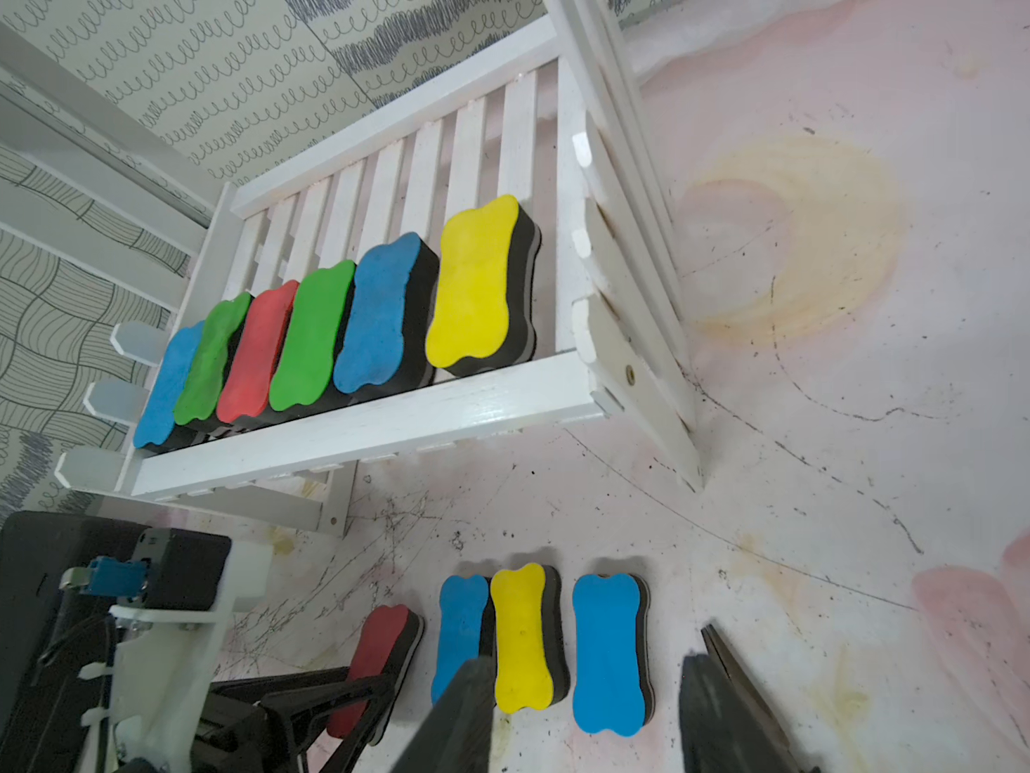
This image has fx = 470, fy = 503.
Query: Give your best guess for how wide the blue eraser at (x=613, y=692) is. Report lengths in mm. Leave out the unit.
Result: 36
